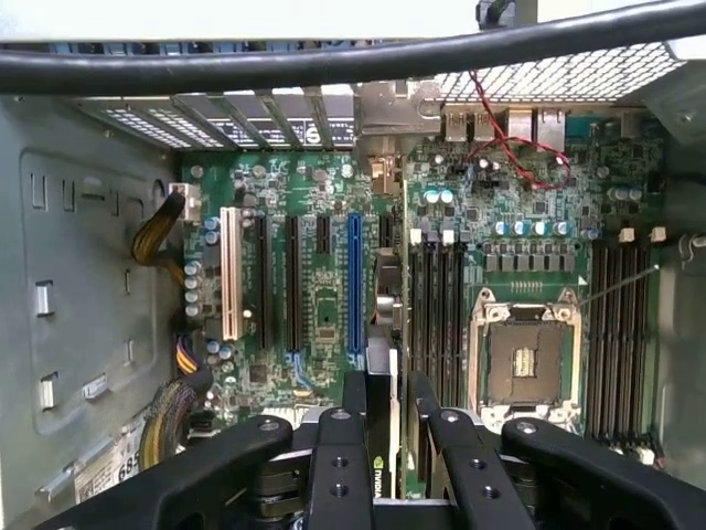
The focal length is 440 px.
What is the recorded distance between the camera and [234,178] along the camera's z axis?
0.950 ft

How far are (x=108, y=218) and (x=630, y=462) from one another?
232 mm

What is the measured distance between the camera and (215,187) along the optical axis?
0.290 m

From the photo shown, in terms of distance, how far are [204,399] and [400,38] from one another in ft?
0.843

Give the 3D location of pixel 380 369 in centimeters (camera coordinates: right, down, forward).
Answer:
(0.9, 3.3, 14.4)

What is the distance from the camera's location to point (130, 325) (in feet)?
0.789

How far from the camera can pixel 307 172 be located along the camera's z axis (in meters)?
0.288

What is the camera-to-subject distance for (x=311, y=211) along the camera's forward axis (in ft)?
0.952

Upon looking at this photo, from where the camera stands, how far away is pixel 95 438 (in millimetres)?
207

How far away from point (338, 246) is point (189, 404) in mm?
132

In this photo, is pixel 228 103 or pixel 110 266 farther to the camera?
pixel 110 266

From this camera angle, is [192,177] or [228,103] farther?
[192,177]

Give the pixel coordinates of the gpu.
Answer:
(381, 464)

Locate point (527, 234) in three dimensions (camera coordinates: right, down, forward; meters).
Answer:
(0.117, -0.024, 0.289)

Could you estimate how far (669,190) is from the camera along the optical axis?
28.2 cm

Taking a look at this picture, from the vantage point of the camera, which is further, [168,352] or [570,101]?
[168,352]

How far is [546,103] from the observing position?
0.809ft

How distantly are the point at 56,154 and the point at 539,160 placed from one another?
269 millimetres
